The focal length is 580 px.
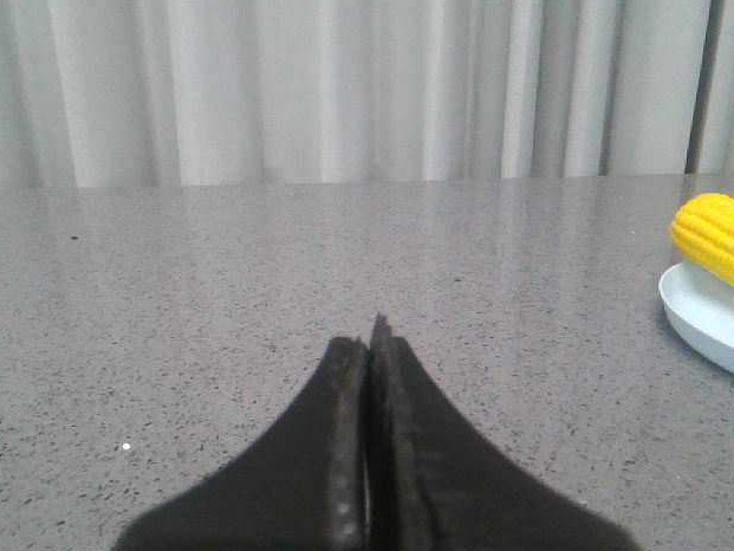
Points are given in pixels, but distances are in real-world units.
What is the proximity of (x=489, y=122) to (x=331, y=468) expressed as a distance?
72.7 centimetres

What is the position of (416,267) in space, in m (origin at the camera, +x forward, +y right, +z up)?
(0.460, 0.040, 0.006)

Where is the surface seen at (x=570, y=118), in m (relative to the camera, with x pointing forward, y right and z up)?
(0.746, 0.264, 0.204)

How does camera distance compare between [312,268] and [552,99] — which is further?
[552,99]

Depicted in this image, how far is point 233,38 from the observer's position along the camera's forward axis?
0.68 metres

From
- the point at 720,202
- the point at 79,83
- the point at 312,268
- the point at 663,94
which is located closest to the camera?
the point at 720,202

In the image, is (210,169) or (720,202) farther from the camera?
(210,169)

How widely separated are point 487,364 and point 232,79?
52.4 cm

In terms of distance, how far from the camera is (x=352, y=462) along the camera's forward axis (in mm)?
74

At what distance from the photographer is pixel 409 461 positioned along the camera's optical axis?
75mm

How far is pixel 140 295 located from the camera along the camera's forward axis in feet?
1.38

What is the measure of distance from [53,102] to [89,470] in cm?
60.4

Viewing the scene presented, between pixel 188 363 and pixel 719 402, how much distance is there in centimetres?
27.5

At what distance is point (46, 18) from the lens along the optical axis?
662 mm

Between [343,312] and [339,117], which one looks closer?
[343,312]

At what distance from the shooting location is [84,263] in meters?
0.49

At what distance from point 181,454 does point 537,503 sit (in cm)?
22.5

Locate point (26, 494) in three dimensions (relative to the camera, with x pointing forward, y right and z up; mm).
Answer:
(239, -136, -88)

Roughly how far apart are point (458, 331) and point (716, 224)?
0.18 m

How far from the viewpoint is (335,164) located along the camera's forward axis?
73.5cm

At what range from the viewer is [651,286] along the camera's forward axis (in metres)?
0.42

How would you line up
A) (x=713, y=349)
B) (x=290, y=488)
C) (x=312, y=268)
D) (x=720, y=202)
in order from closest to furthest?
(x=290, y=488), (x=713, y=349), (x=720, y=202), (x=312, y=268)

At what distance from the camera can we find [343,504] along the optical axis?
0.06 meters
